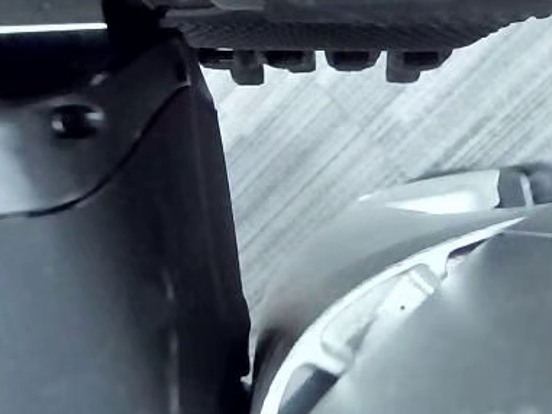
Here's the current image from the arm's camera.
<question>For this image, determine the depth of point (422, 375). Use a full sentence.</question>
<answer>From the viewpoint of this photo, point (422, 375) is 0.087 m away.</answer>
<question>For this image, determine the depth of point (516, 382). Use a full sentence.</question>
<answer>From the viewpoint of this photo, point (516, 382) is 0.066 m away.</answer>
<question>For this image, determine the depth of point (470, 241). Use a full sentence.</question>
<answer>From the viewpoint of this photo, point (470, 241) is 0.086 m away.</answer>
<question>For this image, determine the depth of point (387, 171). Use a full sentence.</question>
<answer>From the viewpoint of this photo, point (387, 171) is 0.579 m away.</answer>
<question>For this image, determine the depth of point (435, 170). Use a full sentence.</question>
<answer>From the viewpoint of this photo, point (435, 170) is 0.555 m away.</answer>
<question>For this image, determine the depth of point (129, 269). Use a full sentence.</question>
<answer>From the viewpoint of this photo, point (129, 269) is 0.057 m away.</answer>
